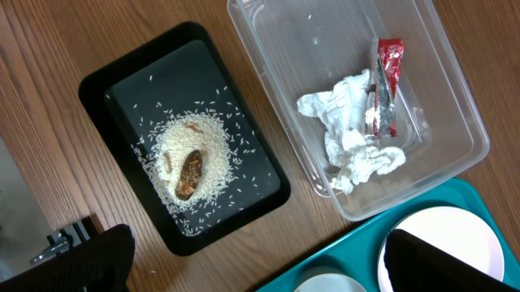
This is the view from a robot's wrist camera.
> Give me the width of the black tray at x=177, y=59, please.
191 millimeters
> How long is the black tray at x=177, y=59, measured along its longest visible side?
281 millimeters
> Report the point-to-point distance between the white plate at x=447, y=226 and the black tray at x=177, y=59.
467 millimeters
